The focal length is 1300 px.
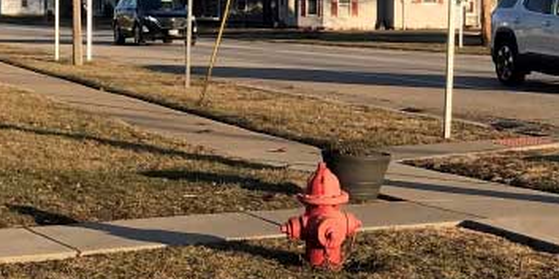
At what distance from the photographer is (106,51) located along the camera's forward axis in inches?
1517

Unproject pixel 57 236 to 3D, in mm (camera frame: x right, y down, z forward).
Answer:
(-1407, 619, 8392)

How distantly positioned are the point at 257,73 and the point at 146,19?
1675cm

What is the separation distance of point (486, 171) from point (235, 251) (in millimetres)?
4362

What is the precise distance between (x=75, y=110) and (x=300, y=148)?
4854 mm

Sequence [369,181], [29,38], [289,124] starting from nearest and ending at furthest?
1. [369,181]
2. [289,124]
3. [29,38]

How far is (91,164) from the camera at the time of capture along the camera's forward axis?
38.7ft

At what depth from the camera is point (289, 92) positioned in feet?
70.7

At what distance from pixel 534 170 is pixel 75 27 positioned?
62.0ft

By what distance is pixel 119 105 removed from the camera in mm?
18773

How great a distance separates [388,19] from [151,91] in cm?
4594

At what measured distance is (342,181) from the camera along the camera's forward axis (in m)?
9.79

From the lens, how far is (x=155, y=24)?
43.5 meters

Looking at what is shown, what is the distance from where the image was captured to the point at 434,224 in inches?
355

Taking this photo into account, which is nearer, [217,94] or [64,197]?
[64,197]

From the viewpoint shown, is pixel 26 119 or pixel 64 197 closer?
pixel 64 197

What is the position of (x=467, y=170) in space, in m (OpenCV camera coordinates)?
(1.74, 0.29, 11.96)

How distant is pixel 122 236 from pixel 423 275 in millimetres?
2095

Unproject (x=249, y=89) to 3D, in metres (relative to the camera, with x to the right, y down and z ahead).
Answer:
(-0.50, -0.84, 21.91)

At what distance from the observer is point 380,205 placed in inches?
388

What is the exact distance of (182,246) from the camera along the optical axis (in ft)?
26.9

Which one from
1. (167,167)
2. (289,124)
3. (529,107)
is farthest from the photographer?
(529,107)

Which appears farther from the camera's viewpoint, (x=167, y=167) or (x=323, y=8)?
(x=323, y=8)
